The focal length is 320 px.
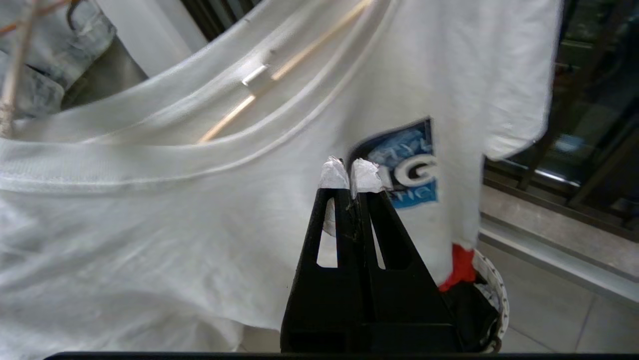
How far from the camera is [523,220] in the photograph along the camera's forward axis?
0.905 meters

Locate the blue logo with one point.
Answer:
(412,168)

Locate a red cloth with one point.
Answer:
(462,267)

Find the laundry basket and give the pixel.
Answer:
[499,302]

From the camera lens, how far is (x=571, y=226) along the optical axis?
2.796ft

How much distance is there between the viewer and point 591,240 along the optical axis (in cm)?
82.3
